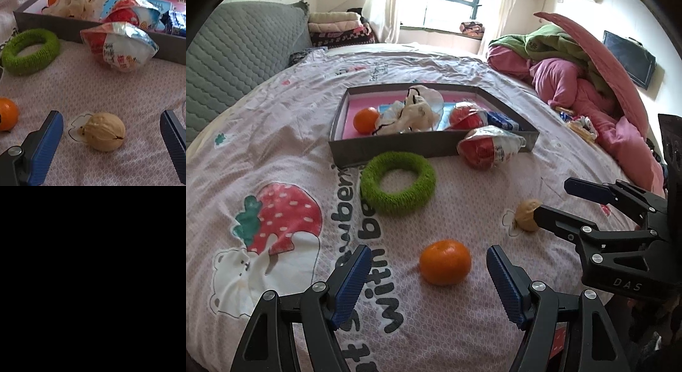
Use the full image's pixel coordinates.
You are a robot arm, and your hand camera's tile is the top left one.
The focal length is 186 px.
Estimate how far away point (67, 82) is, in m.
0.194
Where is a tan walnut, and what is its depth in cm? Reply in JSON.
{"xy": [105, 131], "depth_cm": 13.7}
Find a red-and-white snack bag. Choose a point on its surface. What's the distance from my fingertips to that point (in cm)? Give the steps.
Where the fingertips would meet: at (114, 116), depth ≈ 12.9 cm
Red-and-white snack bag: at (121, 47), depth ≈ 17.1 cm
Ahead = object depth - fingertip depth = 17.1 - 12.9 = 4.2 cm
Right of the fingertips ≈ 0.6 cm
Down from the fingertips ≈ -5.3 cm
Distance = √(ahead² + right² + down²) = √(4.2² + 0.6² + (-5.3)²) = 6.8 cm
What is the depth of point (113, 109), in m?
0.172
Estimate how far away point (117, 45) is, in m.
0.172
